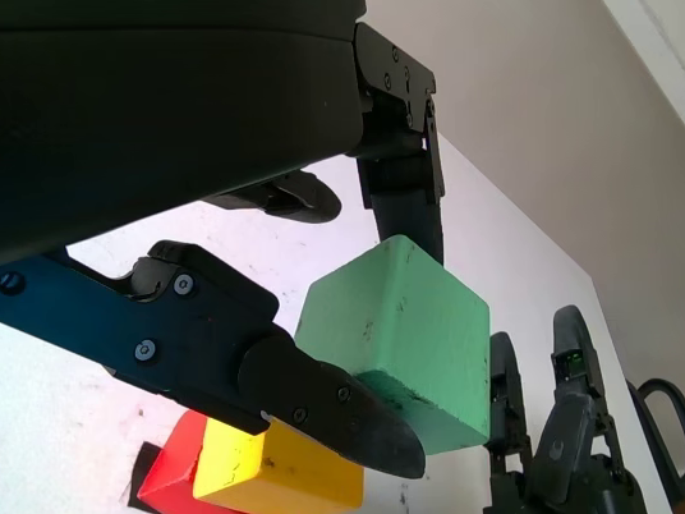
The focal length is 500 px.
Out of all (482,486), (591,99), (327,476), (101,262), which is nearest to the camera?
(327,476)

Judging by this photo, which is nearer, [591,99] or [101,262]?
[101,262]

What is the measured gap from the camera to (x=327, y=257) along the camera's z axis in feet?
1.19

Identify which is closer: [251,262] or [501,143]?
[251,262]

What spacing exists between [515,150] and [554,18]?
15.0 centimetres

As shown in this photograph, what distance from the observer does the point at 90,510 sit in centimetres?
20.2

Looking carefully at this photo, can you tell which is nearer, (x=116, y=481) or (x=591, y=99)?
(x=116, y=481)

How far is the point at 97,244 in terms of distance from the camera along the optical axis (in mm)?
248

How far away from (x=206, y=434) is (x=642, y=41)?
48.3cm

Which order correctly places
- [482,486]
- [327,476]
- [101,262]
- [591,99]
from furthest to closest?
[591,99]
[482,486]
[101,262]
[327,476]

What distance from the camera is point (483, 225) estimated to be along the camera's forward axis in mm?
552

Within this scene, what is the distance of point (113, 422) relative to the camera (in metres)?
0.23

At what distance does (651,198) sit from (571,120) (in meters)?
0.15

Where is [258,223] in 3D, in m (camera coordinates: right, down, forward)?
(-0.055, -0.022, 0.328)

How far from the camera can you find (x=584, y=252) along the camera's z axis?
2.262 feet

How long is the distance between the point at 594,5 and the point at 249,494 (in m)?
0.49

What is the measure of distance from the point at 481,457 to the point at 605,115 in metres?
0.37

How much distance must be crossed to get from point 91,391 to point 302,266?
15.5 centimetres

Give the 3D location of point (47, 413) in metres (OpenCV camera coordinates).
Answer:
(-0.126, 0.067, 0.208)

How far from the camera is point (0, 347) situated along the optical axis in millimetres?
206

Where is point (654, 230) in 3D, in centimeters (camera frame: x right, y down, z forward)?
(39.0, -3.3, 63.9)

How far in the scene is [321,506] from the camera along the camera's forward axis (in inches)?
6.74

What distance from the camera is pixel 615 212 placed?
24.72 inches
